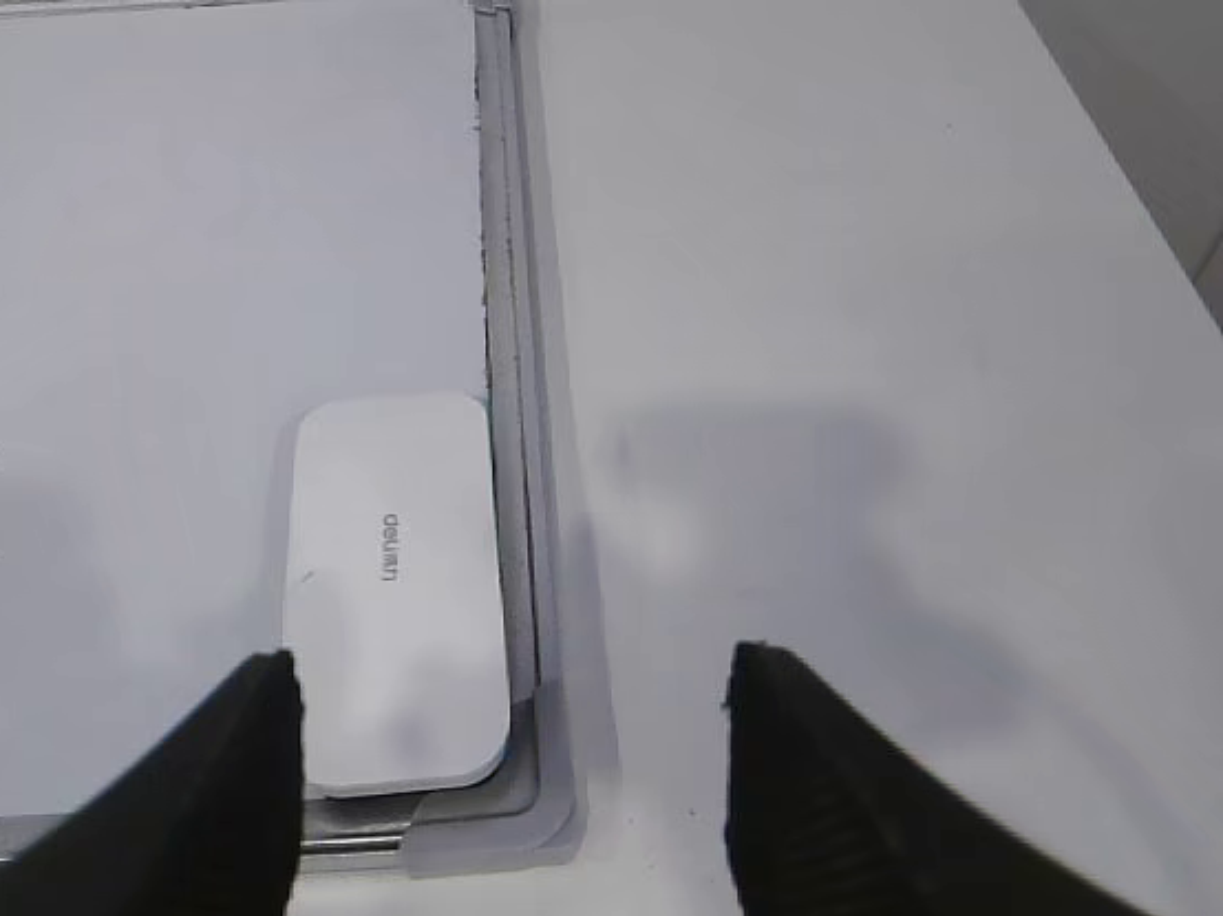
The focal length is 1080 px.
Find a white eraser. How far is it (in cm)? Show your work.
Pixel: (391, 623)
Edges: (285, 603), (496, 587)
Span in the image = sqrt((496 - 285)**2 + (603 - 587)**2) = 212 px
Real span ~ 6.0 cm
Depth = focal length * real span / span in the image = 1080 * 6.0 / 212 = 30.6 cm
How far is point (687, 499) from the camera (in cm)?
37.3
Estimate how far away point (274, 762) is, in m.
0.107
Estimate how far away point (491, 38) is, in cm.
53.2
